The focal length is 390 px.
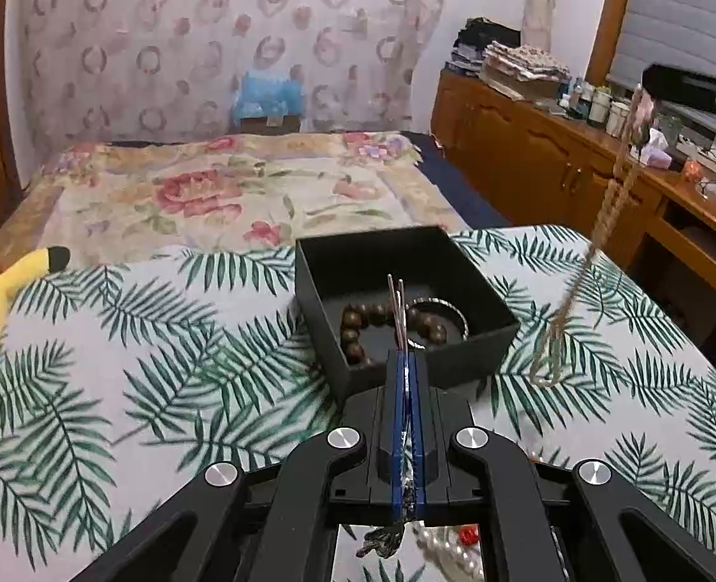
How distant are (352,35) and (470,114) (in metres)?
0.769

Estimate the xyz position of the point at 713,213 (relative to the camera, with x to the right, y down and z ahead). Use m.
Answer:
(1.116, -0.229, 0.844)

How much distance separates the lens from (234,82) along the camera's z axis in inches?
69.07

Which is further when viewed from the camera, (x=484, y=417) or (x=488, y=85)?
(x=488, y=85)

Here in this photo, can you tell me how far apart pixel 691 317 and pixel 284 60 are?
2.270 m

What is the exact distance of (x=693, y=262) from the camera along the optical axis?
2.924 feet

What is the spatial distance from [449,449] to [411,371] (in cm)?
3.2

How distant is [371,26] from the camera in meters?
1.732

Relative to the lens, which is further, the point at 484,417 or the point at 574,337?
the point at 574,337

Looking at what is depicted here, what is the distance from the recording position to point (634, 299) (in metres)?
0.380

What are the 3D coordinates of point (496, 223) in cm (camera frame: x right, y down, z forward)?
(40.5, -19.6, 108.7)

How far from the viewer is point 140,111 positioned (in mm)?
1652

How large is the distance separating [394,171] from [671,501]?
1.223m

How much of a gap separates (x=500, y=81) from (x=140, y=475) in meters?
2.002

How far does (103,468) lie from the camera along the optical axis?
0.636 feet

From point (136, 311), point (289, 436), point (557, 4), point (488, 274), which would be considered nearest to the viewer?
point (289, 436)

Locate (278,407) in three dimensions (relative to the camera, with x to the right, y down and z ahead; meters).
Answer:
(-0.055, 0.078, 0.253)

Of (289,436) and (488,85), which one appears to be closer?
(289,436)

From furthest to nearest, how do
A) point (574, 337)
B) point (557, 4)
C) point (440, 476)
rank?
point (557, 4), point (574, 337), point (440, 476)

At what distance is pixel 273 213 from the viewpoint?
3.236 ft

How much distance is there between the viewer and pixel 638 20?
3.832 ft

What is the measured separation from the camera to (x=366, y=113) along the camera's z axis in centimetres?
204.0

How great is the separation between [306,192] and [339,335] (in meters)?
0.860
